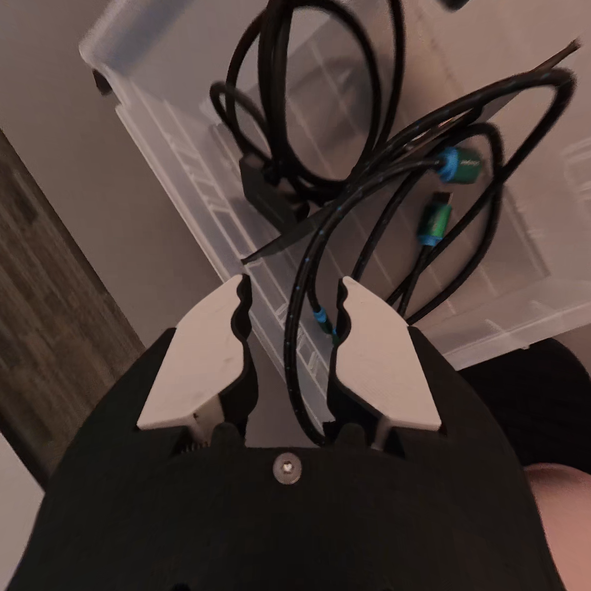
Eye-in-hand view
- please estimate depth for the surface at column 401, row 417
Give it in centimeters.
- approximately 6.3 centimeters
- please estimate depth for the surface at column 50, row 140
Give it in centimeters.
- approximately 26.9 centimeters
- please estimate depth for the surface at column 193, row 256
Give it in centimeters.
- approximately 26.4 centimeters
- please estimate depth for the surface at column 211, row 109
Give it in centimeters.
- approximately 21.3 centimeters
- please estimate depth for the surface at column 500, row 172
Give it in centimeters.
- approximately 16.5 centimeters
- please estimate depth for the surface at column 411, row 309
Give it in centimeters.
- approximately 23.0 centimeters
